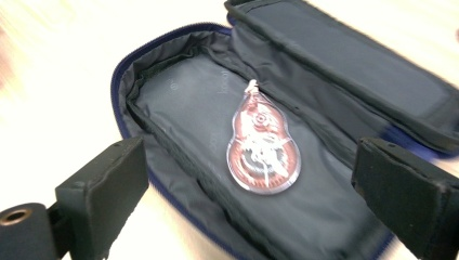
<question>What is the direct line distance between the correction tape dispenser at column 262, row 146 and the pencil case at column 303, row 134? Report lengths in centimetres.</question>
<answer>Approx. 3.6 cm</answer>
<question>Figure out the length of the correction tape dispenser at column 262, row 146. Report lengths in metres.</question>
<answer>Approx. 0.077 m</answer>
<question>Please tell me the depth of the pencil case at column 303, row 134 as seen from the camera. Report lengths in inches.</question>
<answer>Approx. 7.5 in</answer>
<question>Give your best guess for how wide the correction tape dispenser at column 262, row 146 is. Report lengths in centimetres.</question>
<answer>Approx. 5.5 cm</answer>
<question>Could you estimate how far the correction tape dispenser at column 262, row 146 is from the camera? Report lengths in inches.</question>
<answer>Approx. 7.3 in</answer>
